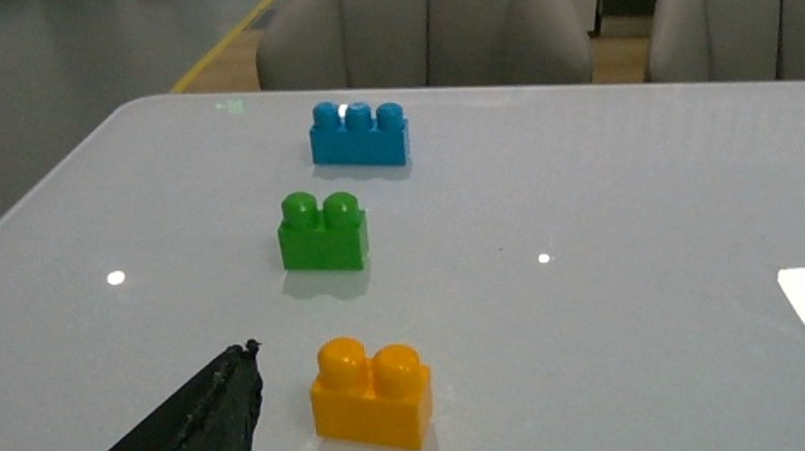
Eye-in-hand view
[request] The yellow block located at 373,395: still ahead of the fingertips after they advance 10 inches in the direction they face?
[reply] No.
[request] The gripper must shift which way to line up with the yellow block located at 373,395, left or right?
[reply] Left!
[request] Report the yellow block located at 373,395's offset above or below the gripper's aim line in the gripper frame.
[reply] Down by 8.7 inches.
